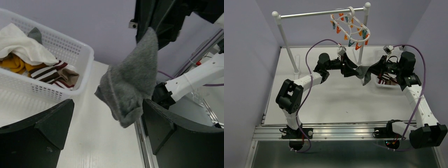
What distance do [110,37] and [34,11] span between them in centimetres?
33.3

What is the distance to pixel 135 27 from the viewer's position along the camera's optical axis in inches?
8.46

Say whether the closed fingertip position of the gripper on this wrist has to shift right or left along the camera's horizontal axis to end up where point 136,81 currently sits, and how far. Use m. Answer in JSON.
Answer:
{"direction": "right", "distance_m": 0.031}

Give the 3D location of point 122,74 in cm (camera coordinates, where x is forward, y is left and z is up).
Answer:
(14.0, -1.0, 1.2)

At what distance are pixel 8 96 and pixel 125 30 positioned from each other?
51.7 centimetres

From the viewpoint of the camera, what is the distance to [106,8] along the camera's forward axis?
565 millimetres

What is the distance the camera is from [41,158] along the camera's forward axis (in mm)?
83

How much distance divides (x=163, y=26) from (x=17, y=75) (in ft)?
1.045

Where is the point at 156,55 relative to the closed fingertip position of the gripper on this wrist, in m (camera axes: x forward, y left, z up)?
(0.001, -0.054, 0.050)

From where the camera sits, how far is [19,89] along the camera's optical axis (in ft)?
1.262

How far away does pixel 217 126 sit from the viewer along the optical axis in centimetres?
73.3

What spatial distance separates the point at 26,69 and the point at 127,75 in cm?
42.9

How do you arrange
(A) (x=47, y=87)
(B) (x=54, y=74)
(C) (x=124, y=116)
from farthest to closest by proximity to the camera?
(B) (x=54, y=74)
(A) (x=47, y=87)
(C) (x=124, y=116)

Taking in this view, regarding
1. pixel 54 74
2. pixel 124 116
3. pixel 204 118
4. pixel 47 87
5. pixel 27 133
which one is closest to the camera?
pixel 27 133

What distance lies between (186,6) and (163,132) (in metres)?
0.182

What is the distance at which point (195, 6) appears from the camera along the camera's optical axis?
0.769 feet

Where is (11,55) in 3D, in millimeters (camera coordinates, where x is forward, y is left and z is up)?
(428, 320, 95)

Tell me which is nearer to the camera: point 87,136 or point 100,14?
point 87,136

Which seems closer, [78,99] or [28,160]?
[28,160]

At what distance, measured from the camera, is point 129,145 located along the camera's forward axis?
1.449ft

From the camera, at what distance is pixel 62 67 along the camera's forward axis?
0.512 metres

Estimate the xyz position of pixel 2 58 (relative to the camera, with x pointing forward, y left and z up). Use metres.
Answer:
(0.406, 0.333, 0.083)

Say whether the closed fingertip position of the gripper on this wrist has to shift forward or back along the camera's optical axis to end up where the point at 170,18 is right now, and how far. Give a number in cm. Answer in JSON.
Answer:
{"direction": "forward", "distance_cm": 3.5}

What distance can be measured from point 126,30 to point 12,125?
2.060 feet

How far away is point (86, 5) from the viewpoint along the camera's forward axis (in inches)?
21.71

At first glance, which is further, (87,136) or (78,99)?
(78,99)

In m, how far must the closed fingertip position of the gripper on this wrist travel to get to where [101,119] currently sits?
0.326
